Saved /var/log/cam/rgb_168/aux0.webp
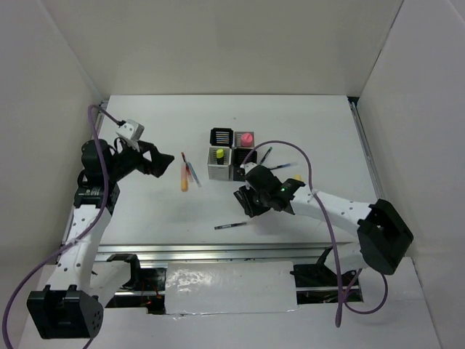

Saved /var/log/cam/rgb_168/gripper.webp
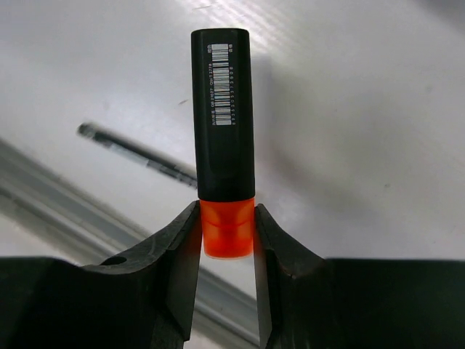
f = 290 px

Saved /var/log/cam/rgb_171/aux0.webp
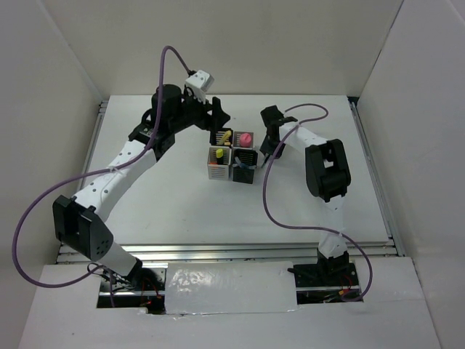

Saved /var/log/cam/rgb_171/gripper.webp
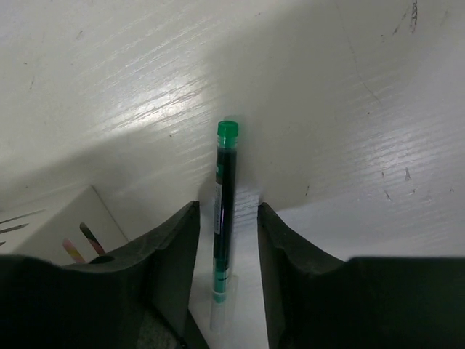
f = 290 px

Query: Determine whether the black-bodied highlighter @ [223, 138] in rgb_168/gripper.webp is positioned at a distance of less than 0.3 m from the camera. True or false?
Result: True.
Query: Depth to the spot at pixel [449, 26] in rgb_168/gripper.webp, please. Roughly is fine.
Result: 0.15 m.
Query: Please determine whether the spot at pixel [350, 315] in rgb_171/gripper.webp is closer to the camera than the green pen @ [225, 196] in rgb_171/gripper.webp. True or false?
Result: True.
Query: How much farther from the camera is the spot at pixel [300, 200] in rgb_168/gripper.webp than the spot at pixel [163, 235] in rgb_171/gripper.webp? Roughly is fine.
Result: 0.10 m.
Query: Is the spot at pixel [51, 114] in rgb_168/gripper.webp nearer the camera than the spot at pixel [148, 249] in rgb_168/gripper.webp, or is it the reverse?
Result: The spot at pixel [148, 249] in rgb_168/gripper.webp.
